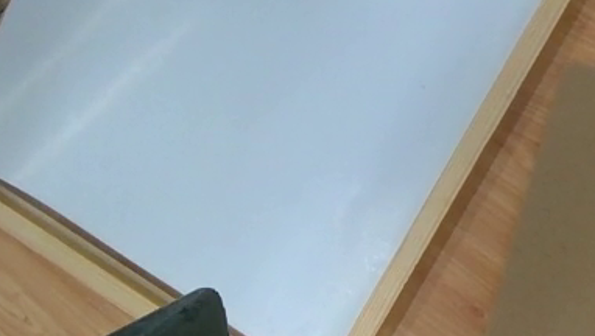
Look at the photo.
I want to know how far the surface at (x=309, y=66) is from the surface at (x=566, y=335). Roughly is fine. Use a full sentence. Measured point to point, the surface at (x=309, y=66) and the surface at (x=566, y=335) are 0.24 meters apart.
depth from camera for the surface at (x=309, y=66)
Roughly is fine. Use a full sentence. From where the picture was taken, the surface at (x=309, y=66) is about 0.45 meters away.
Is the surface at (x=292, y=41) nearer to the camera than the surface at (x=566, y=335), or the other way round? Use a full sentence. Of the surface at (x=566, y=335) and the surface at (x=292, y=41), the lower depth value goes to the surface at (x=566, y=335).
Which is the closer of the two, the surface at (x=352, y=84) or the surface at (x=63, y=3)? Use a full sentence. Weighing the surface at (x=352, y=84) against the surface at (x=63, y=3) for camera distance, the nearer is the surface at (x=352, y=84).
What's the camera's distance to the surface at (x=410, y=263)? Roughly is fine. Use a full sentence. The surface at (x=410, y=263) has a depth from the camera of 0.39 meters.
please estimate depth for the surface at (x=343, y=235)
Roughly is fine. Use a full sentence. The camera's distance to the surface at (x=343, y=235) comes out to 0.42 meters.
